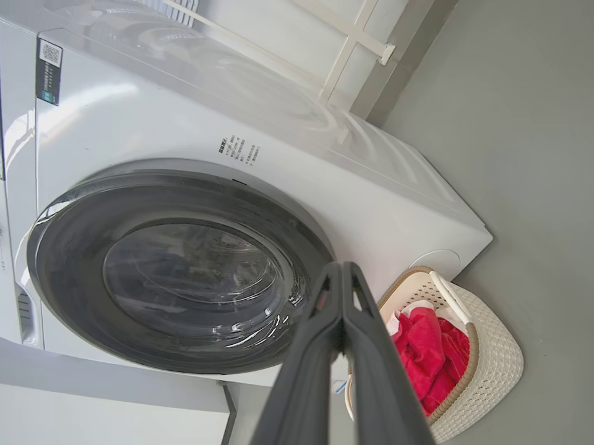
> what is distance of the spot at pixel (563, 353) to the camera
35.8 cm
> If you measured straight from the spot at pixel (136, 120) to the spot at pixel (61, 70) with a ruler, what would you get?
8.3 cm
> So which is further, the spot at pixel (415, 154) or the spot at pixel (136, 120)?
The spot at pixel (415, 154)
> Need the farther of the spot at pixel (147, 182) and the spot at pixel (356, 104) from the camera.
The spot at pixel (356, 104)
